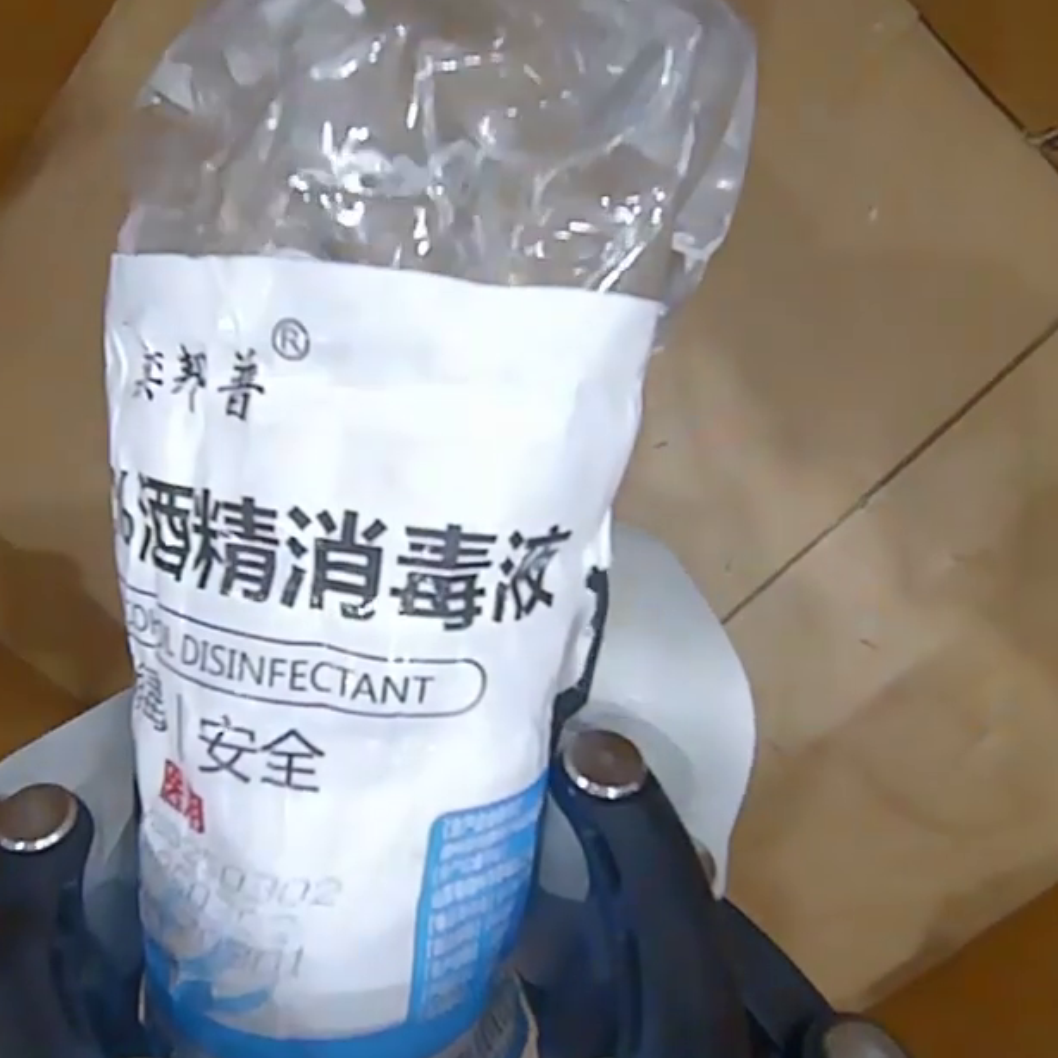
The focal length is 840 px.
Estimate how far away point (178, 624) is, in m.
0.07
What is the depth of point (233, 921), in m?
0.07
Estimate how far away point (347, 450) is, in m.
0.06
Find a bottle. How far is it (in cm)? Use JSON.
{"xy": [436, 164], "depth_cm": 5.9}
